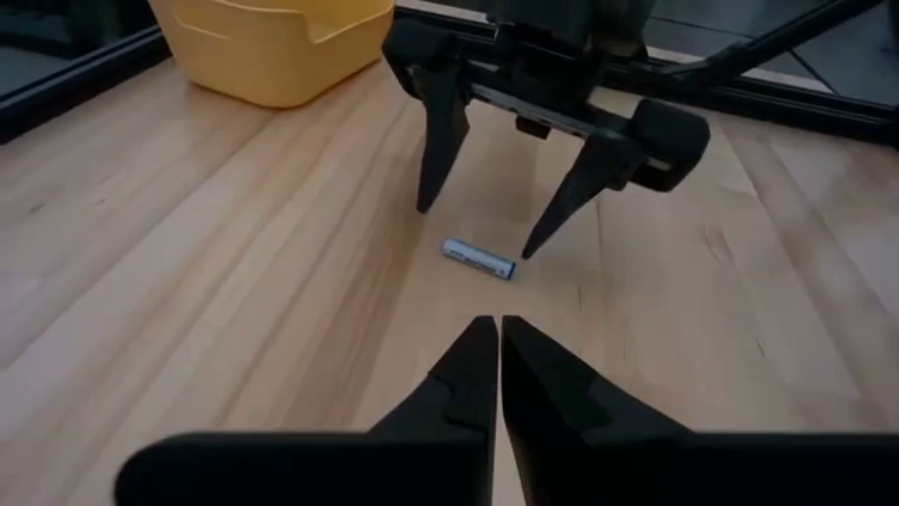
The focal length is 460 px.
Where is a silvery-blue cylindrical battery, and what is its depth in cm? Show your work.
Pixel: (467, 253)
Edge pixels: (443, 245), (514, 272)
Span in pixels = sqrt((514 - 443)^2 + (272 - 245)^2) = 76 px
Real span ≈ 4.4 cm
Depth = focal length * real span / span in pixels = 460 * 4.4 / 76 = 26.6 cm
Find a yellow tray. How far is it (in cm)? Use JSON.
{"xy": [263, 49], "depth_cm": 33.6}
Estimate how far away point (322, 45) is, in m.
0.361
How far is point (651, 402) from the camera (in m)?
0.213
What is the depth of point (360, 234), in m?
0.271
